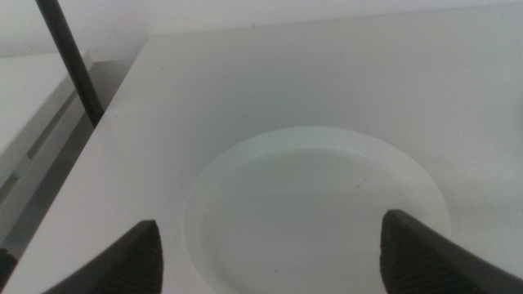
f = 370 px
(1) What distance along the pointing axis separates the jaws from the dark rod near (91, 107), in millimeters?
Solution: 320 mm
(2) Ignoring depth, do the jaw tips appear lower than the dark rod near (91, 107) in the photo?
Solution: Yes
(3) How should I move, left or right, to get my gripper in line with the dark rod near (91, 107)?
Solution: Left
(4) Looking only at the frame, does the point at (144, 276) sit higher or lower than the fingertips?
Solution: Lower
